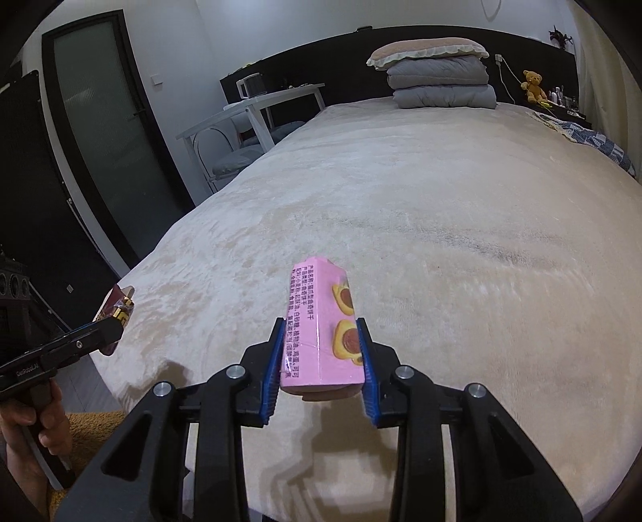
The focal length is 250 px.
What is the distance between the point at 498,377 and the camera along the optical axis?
0.14 metres

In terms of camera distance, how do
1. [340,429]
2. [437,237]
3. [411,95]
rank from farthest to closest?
[411,95], [437,237], [340,429]

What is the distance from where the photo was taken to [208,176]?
54.03 inches

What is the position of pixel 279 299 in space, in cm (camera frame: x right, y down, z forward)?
(-4.2, 3.6, 26.7)

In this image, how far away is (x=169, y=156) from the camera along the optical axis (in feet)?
4.54

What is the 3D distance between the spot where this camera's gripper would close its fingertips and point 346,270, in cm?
14.8

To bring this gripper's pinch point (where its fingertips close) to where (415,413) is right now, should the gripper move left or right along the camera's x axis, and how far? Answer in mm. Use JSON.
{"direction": "right", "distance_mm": 27}

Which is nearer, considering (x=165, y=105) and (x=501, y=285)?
(x=501, y=285)

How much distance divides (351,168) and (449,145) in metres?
0.25

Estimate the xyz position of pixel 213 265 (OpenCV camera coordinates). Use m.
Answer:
(-0.158, -0.002, 0.349)

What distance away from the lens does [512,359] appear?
0.466 feet

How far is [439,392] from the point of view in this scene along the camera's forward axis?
0.07 metres

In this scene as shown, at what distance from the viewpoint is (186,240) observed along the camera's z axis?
0.43m

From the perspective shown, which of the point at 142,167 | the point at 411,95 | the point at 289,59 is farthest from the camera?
the point at 289,59

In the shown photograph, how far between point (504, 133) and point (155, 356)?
3.088 feet

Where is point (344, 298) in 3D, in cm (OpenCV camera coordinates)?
(1.2, 1.5, 11.3)

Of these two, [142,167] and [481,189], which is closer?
[481,189]

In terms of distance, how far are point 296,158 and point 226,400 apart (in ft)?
2.19

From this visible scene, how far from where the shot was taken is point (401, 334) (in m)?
0.20

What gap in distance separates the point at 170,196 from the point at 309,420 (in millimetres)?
1783

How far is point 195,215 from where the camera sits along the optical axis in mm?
505

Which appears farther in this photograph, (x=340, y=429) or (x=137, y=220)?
(x=137, y=220)

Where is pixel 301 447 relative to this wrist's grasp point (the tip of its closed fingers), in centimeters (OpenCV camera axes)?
(-1.4, 10.4, 2.4)

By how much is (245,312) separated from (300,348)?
0.19 m

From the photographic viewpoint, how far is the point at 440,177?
0.36 metres

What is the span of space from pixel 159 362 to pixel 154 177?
1.60 meters

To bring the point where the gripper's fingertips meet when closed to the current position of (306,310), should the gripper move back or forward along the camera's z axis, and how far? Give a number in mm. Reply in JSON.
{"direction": "back", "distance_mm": 24}
